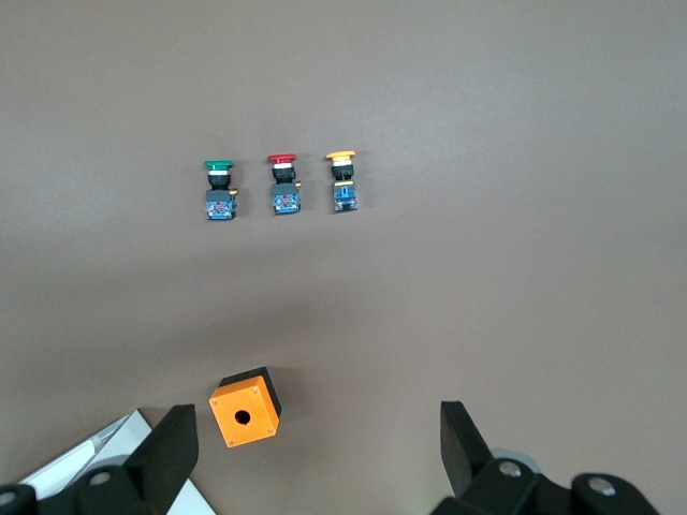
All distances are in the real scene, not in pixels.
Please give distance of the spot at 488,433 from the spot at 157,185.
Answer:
approx. 0.616m
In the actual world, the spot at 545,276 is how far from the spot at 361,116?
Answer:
approx. 0.346m
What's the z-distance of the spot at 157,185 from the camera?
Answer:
approx. 0.574m
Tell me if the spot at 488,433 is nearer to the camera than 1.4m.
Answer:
yep
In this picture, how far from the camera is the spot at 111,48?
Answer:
approx. 0.541m
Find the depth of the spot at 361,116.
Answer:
approx. 0.556m
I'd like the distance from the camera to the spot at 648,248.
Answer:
approx. 0.588m
